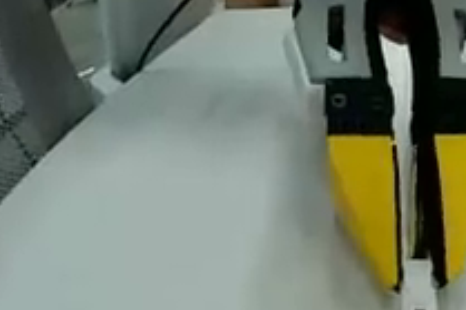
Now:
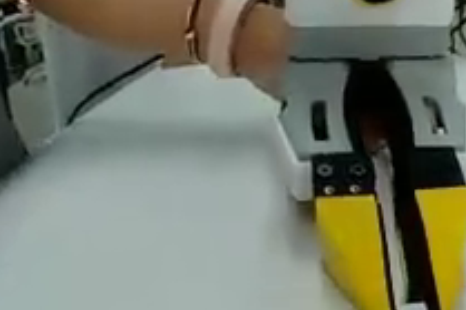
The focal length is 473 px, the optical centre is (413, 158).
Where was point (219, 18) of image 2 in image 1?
moved
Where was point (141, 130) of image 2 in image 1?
[220, 87]
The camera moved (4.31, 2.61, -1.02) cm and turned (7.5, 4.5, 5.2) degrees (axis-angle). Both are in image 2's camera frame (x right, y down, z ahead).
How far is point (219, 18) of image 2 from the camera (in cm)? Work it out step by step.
Same point in image 1: it moved, so can't triangulate
Depth ≈ 25.7 cm
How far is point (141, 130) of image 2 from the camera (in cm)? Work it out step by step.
Same point in image 1: (220, 87)
Lens distortion: too large to triangulate
Depth ≈ 32.2 cm
